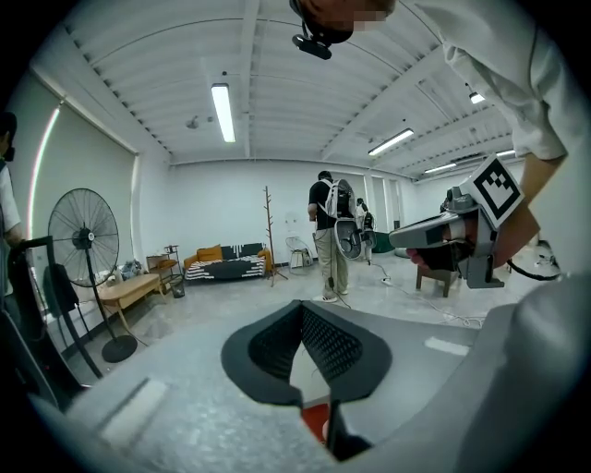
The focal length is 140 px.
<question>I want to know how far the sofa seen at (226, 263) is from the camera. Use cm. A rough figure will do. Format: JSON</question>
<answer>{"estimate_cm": 242}</answer>
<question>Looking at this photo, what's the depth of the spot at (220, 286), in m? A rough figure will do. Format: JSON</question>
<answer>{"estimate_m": 2.22}</answer>
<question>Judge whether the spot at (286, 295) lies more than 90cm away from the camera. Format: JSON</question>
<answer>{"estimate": true}</answer>
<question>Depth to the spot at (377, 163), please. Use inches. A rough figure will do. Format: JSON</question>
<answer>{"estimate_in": 144}</answer>
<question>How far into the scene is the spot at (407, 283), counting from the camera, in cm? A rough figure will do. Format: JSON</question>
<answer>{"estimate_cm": 171}</answer>
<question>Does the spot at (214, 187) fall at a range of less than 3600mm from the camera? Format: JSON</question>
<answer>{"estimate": true}</answer>
